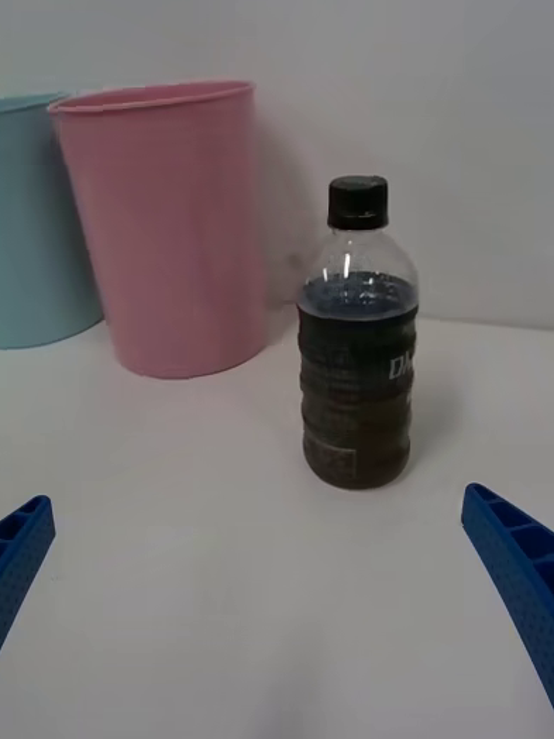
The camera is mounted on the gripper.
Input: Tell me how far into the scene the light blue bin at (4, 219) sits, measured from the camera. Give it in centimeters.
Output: Roughly 47.8 cm.
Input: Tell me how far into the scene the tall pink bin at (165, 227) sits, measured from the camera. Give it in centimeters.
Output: Roughly 40.6 cm.
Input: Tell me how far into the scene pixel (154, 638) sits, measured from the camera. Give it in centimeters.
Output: Roughly 27.0 cm.
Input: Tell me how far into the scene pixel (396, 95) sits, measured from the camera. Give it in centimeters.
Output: Roughly 45.5 cm.
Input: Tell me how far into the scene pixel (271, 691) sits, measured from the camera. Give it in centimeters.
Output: Roughly 24.6 cm.
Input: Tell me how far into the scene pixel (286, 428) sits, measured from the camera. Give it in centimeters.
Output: Roughly 40.7 cm.
